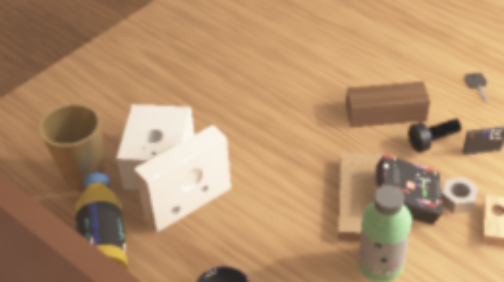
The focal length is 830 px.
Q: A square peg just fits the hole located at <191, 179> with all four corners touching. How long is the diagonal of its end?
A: 31 millimetres.
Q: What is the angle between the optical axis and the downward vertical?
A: 45°.
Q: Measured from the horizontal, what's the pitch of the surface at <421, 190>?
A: 21°.
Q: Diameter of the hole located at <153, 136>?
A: 24 millimetres.
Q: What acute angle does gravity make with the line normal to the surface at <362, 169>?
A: 0°.
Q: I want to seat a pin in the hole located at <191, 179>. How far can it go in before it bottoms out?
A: 5 millimetres.
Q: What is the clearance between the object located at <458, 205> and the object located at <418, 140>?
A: 58 millimetres.
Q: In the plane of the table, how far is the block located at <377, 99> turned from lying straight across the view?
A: 5°.
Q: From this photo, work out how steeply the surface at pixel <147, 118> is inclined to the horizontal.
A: 0°.
